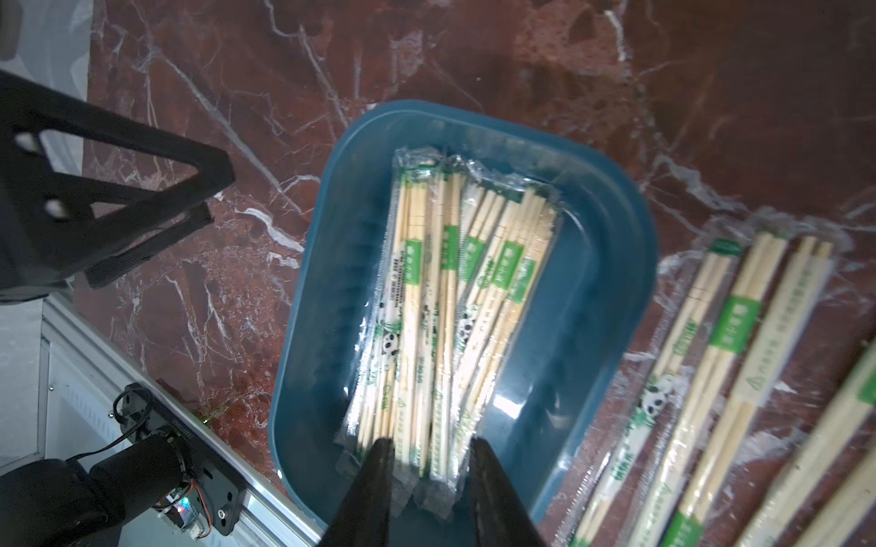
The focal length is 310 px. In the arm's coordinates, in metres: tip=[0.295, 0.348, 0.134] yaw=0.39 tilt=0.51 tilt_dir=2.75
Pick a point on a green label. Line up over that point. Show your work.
Green label: pixel (740, 308)
Where the gripper would land: (495, 339)
Error right in the picture ~ 0.123 m
Error up in the picture ~ 0.029 m
Picture right, in the arm's axes = (cos(yaw), sin(yaw)) = (cos(0.39), sin(0.39)) = (0.925, 0.380)
Picture up, in the arm's axes = (-sin(yaw), cos(yaw)) = (-0.380, 0.925)
Move = error right * picture right + error up * picture up = 0.123 * (0.925, 0.380) + 0.029 * (-0.380, 0.925) = (0.103, 0.074) m
Target = tip + move = (0.295, 0.348) + (0.103, 0.074) = (0.398, 0.422) m
Length of the move = sqrt(0.103**2 + 0.074**2) = 0.127 m
Lined up to begin with (within 0.02 m)? 0.127 >= 0.02, so no
